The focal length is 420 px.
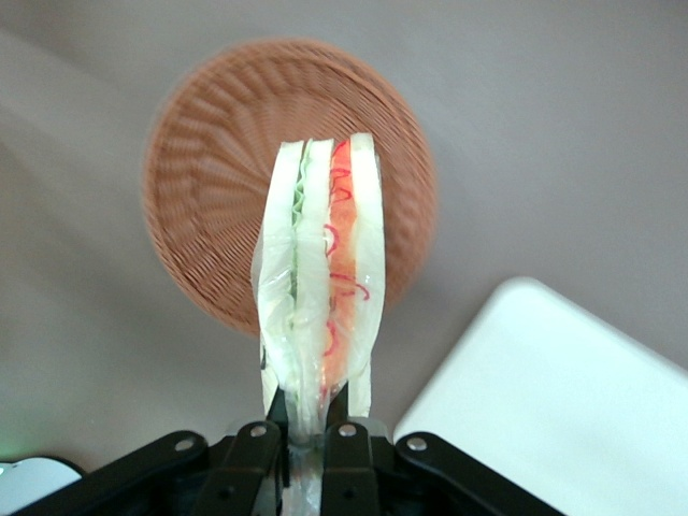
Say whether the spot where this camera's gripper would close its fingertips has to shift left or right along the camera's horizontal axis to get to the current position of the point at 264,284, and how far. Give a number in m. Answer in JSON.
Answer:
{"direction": "left", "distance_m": 0.019}

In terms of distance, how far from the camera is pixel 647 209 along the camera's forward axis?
1.390 ft

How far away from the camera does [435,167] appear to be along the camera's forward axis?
0.44 m

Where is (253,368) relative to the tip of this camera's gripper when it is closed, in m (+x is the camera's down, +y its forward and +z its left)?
(0.076, 0.348, 0.103)

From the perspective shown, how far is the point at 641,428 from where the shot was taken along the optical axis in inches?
18.68

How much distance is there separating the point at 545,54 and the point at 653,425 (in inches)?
16.66

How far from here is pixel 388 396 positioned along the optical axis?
501 millimetres

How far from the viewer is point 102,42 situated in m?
0.44

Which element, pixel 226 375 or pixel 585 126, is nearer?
pixel 585 126

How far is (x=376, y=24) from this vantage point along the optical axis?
412 mm

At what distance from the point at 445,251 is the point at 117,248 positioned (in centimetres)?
38.3

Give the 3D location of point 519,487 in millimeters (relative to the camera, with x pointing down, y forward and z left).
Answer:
(50, 93, -39)

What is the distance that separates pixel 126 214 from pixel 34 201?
11.5 cm

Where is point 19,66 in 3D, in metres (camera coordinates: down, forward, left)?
(-0.217, 0.458, 0.360)

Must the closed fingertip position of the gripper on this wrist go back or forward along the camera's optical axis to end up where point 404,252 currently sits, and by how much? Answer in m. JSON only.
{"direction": "forward", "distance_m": 0.249}

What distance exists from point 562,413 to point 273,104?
0.47m

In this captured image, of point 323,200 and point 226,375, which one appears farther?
point 226,375

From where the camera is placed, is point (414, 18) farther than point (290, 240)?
Yes

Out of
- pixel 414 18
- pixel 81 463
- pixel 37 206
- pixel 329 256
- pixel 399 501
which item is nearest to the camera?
pixel 399 501

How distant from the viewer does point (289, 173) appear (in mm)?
190

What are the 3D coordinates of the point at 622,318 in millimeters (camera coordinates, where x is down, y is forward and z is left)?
(60, 451, -300)

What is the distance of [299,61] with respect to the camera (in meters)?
0.38

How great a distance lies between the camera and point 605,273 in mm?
443

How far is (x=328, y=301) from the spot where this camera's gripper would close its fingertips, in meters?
0.04

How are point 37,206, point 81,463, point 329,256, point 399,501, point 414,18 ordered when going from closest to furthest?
point 399,501 < point 329,256 < point 414,18 < point 37,206 < point 81,463

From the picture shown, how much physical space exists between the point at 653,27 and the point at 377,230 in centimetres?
40.4

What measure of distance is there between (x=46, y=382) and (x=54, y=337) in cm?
6.8
